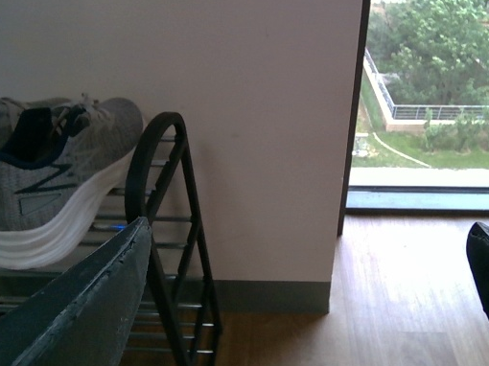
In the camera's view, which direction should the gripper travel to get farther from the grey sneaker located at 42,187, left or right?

Right

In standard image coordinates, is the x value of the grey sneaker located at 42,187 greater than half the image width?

No

